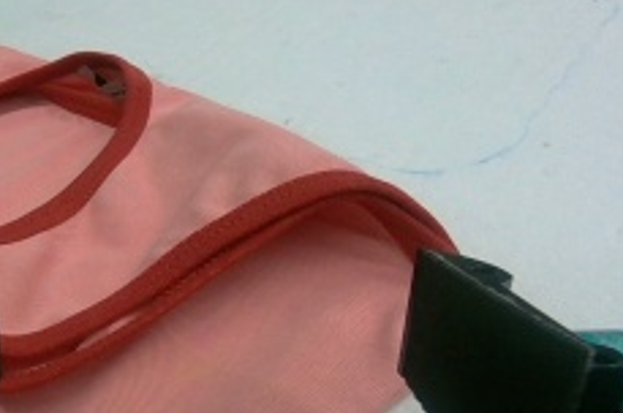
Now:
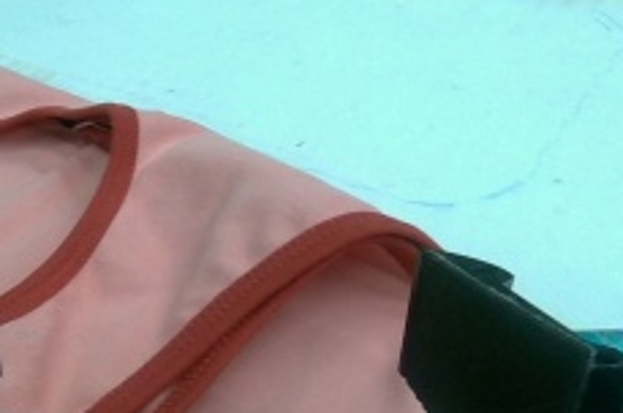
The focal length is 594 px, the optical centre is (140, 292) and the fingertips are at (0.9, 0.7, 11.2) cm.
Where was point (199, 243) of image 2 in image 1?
[191, 191]
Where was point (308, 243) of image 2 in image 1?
[286, 193]
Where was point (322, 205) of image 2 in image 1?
[306, 162]
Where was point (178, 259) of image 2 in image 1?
[168, 204]
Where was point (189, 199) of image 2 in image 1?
[188, 152]
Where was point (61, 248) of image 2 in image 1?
[66, 190]
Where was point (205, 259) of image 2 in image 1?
[190, 204]
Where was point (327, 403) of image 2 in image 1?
[312, 359]
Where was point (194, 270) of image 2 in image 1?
[179, 213]
